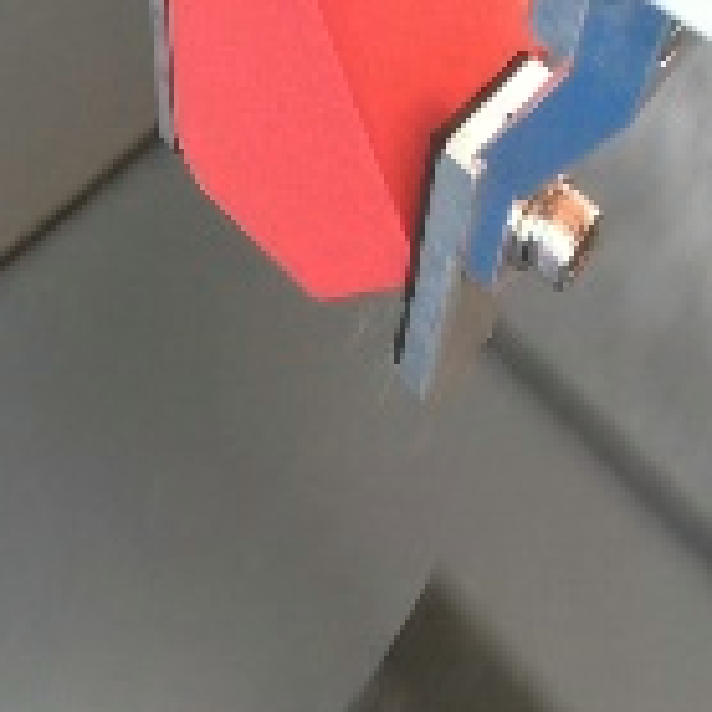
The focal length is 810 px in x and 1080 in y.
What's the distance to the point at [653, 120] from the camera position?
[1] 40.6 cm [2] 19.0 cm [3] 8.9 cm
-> [1]
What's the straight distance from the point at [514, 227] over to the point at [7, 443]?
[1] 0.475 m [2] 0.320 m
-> [2]
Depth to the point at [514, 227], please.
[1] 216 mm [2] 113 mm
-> [2]
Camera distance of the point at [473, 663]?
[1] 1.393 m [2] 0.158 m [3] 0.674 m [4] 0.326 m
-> [4]
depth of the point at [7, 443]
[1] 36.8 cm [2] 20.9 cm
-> [1]
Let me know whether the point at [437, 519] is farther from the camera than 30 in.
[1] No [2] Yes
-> [1]
